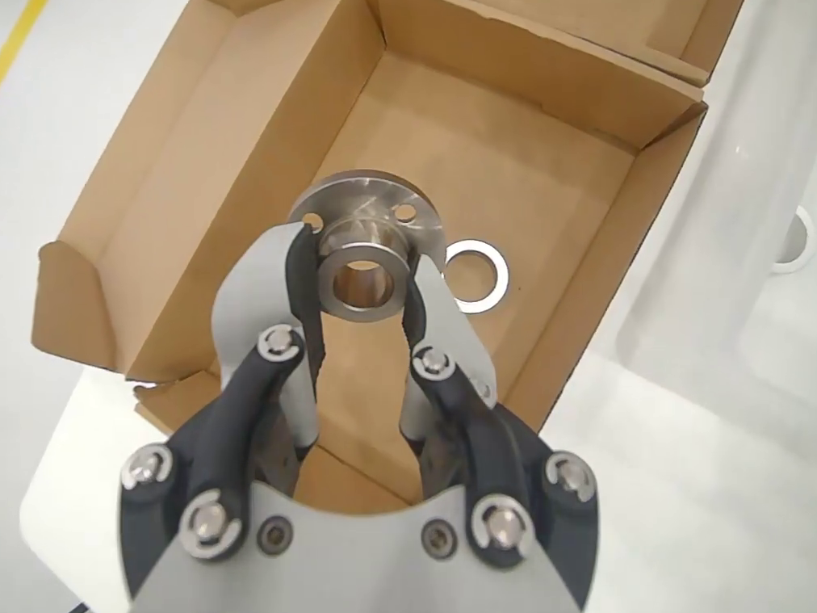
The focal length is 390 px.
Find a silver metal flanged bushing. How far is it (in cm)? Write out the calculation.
Position in the image: (370, 221)
Opposite edges: (320, 260), (439, 217)
Size in the image = √((439 − 320)² + (260 − 217)²) = 127 px
Actual size ≈ 4.0 cm
Depth = focal length × actual size / size in the image = 390 × 4.0 / 127 = 12.3 cm
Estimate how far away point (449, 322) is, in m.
0.10
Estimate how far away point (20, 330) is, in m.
1.22
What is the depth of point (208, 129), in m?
0.32
